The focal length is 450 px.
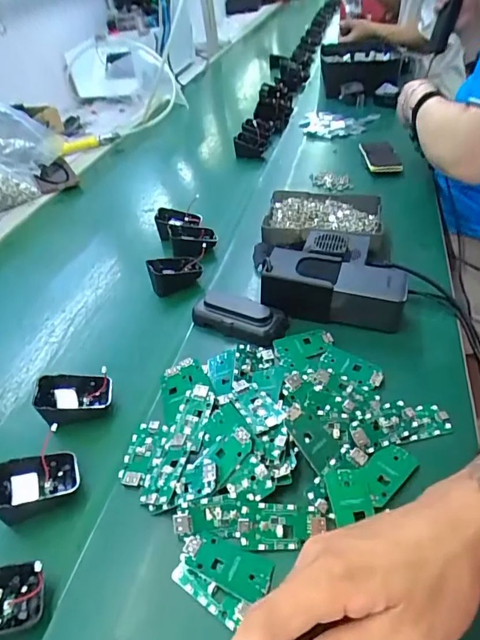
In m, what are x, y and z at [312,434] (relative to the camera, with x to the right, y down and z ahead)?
(0.061, 0.097, 0.380)

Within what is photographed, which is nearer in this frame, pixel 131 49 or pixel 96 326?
pixel 96 326

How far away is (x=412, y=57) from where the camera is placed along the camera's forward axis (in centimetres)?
130.5

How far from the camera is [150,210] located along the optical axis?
2.622ft

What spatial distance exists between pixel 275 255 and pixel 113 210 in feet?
2.281

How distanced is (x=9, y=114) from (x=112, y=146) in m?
0.312

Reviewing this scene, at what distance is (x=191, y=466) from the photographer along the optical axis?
0.368m

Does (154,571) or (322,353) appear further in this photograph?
(322,353)

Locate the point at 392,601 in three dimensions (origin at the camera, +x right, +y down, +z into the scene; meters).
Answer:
(0.071, 0.131, 0.209)

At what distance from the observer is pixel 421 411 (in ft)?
1.354

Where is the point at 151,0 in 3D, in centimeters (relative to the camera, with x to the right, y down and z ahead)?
(-28.1, -101.7, 142.4)

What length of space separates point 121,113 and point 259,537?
1.324 m

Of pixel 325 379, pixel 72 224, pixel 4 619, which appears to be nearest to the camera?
pixel 4 619

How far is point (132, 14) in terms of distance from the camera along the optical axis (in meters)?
1.476

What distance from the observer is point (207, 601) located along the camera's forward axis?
306 mm

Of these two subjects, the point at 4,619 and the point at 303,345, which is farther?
the point at 303,345

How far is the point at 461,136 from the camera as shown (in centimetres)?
72.5

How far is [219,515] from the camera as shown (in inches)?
13.44

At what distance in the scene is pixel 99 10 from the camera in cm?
147.2

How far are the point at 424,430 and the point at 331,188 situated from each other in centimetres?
50.4

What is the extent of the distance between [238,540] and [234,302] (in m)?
0.257

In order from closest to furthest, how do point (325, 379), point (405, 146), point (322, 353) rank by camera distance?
point (325, 379) → point (322, 353) → point (405, 146)

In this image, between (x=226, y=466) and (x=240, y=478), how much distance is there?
0.047 ft
